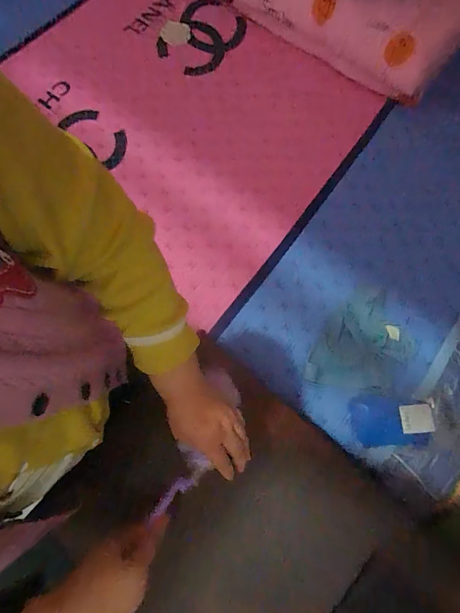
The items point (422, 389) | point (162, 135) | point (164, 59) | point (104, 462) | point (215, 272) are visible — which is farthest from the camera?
point (164, 59)

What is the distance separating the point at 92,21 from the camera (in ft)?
4.090

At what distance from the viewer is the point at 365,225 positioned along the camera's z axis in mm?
944

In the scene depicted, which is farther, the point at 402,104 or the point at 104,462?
the point at 402,104

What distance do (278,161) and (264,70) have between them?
345 mm

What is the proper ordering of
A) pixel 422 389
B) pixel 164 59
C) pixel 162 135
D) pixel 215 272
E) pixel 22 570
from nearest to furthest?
1. pixel 22 570
2. pixel 422 389
3. pixel 215 272
4. pixel 162 135
5. pixel 164 59

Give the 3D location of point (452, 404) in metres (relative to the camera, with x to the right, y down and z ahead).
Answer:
(0.491, 0.216, 0.769)

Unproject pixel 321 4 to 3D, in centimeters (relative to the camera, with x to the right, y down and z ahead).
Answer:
(26.7, -87.8, 101.3)

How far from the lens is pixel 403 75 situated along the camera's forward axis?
3.361 feet

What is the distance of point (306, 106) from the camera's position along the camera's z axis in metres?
1.111

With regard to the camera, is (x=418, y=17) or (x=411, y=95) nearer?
(x=418, y=17)

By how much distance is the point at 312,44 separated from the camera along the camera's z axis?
3.633 ft

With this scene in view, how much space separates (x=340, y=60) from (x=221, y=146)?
1.600 ft

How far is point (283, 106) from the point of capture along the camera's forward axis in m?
1.113

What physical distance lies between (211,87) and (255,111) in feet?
0.540

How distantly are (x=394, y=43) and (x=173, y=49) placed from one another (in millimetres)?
694

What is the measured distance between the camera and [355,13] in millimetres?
993

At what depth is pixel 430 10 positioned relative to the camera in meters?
0.946

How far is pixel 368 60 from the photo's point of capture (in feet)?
3.481

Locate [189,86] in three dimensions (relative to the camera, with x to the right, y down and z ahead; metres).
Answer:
(-0.132, -0.717, 1.138)

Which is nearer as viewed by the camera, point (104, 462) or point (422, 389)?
point (104, 462)

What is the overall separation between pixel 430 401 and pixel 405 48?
0.964 meters

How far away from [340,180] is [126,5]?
1.031 metres
